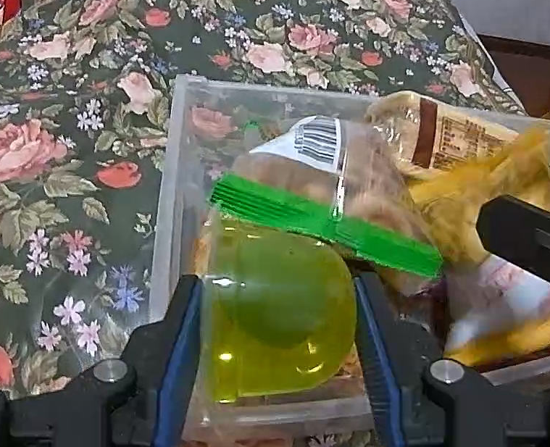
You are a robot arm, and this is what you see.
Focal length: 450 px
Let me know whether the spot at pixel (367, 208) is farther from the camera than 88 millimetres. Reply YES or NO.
YES.

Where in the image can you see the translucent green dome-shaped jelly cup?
(277, 318)

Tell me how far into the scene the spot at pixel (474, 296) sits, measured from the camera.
149 millimetres, roughly.

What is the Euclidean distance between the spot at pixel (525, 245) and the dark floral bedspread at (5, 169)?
Best guess: 277 millimetres.

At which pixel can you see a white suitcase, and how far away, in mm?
I don't see any white suitcase in this image.

